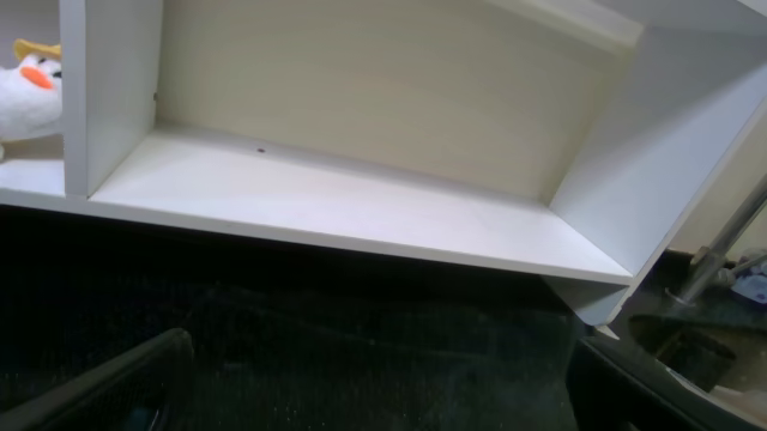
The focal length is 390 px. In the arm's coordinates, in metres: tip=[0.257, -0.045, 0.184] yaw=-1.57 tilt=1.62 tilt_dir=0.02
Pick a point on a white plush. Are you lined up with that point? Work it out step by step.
White plush: pixel (25, 89)
Going straight down, the gripper lands: below the picture
Error right in the picture ≈ -0.240 m
Error up in the picture ≈ 0.185 m
Picture right, in the arm's axes = (cos(yaw), sin(yaw)) = (cos(-1.57), sin(-1.57)) = (0.001, -1.000)
Picture up, in the arm's axes = (-sin(yaw), cos(yaw)) = (1.000, 0.001)
Move = error right × picture right + error up × picture up = -0.240 × (0.001, -1.000) + 0.185 × (1.000, 0.001) = (0.185, 0.240) m
New position = tip + move = (0.257, -0.045) + (0.185, 0.240) = (0.442, 0.195) m
Distance to move = √(0.185² + 0.240²) = 0.303 m
Lined up (within 0.02 m)? 0.303 ≥ 0.02, so no
